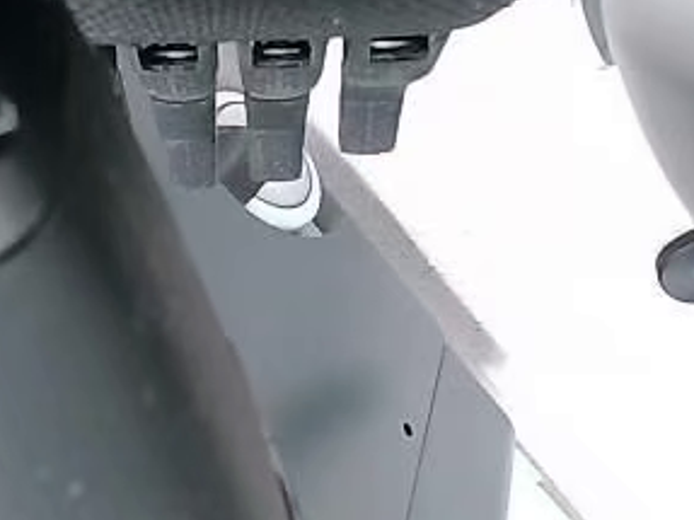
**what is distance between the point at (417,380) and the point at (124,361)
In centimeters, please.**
61.0 cm.

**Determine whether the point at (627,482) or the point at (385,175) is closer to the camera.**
The point at (385,175).

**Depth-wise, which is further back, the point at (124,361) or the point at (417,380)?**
The point at (417,380).

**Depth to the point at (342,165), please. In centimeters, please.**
65.5 cm.

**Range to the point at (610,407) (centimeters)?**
74.7 cm.

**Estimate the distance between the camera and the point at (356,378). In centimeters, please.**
59.4 cm.

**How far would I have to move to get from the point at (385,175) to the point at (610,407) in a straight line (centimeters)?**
30.9 cm.

